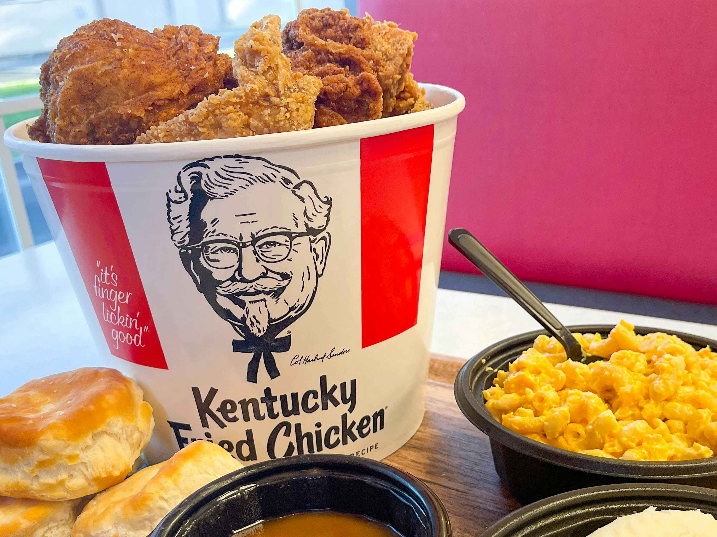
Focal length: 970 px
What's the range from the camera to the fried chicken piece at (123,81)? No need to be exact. 0.42 metres
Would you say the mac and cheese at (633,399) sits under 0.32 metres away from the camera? no
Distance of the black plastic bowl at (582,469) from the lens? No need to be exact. 0.42 metres
